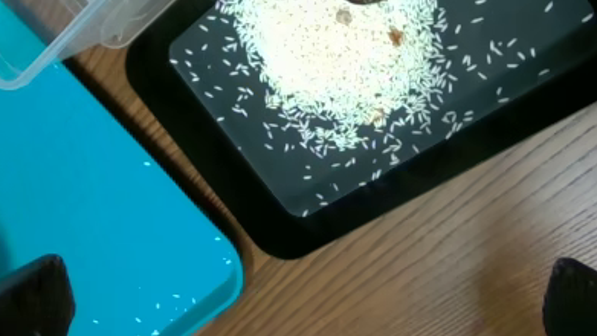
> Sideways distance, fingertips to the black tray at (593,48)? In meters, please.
0.166 meters right
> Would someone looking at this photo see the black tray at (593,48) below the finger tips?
no
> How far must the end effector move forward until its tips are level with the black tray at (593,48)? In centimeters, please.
20.4 centimeters
